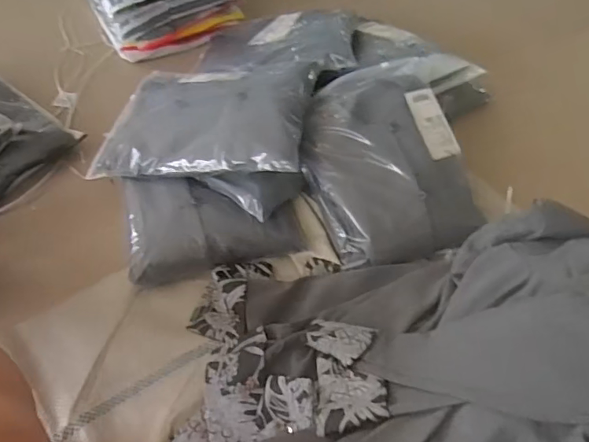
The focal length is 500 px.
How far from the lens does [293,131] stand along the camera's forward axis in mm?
765

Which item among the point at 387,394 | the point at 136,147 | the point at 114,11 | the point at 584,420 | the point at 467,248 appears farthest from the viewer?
the point at 114,11

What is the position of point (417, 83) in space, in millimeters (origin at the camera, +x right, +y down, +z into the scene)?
(209, -233, 853)

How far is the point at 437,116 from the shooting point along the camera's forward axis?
33.47 inches

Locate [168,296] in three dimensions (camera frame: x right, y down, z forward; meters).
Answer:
(-0.191, 0.114, 0.747)

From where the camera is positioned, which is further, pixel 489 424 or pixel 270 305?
pixel 270 305

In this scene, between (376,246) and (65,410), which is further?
(376,246)

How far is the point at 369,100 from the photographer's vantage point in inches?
32.98

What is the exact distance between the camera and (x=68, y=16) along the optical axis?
1.196 meters

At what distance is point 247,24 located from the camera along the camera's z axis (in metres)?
1.150

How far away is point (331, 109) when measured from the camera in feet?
2.751

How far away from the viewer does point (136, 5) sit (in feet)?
3.408

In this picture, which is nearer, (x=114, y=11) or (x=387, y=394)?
(x=387, y=394)

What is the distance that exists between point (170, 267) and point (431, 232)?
0.402 m

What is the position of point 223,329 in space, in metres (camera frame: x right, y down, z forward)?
(-0.102, 0.155, 0.712)

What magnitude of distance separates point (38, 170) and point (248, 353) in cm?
55.2

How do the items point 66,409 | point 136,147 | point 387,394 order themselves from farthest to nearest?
point 136,147 > point 66,409 > point 387,394

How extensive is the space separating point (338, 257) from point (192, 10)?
0.702 metres

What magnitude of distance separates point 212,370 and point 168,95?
0.507m

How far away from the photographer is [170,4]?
110.5cm

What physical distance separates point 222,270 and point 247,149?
0.620 feet

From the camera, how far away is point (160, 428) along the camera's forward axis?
626mm

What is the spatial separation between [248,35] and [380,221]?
589 mm
